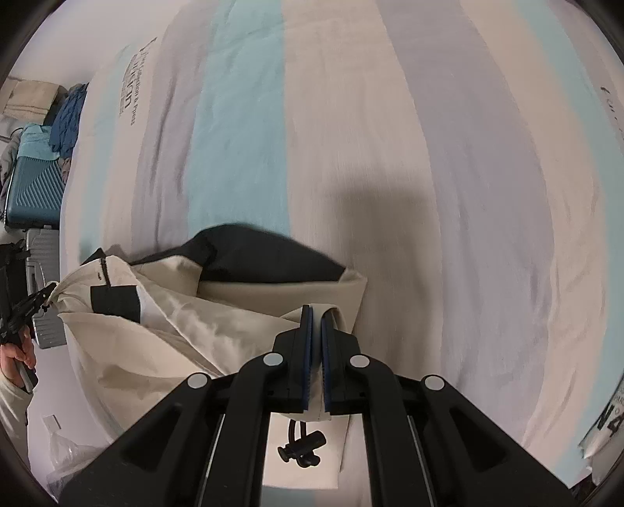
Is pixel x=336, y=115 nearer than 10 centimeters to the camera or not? No.
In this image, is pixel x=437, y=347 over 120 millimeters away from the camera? Yes.
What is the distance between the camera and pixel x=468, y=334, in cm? ~17.8 centimeters.
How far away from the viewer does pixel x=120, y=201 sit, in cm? ~33.0 centimeters.
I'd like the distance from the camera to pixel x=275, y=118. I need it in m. ~0.241 meters.
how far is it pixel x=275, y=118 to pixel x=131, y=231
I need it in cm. ~30.1 centimeters.
